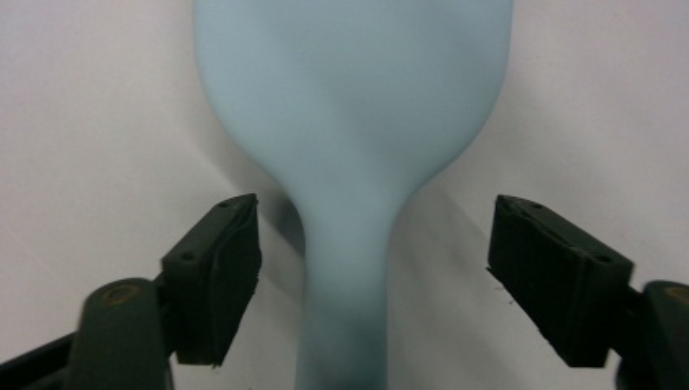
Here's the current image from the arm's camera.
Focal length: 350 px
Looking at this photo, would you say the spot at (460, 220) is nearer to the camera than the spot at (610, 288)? no
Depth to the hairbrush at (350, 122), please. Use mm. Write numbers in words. seventy-six millimetres
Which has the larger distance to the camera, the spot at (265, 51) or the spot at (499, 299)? the spot at (499, 299)
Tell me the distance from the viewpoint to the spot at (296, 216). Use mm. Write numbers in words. one hundred twelve millimetres
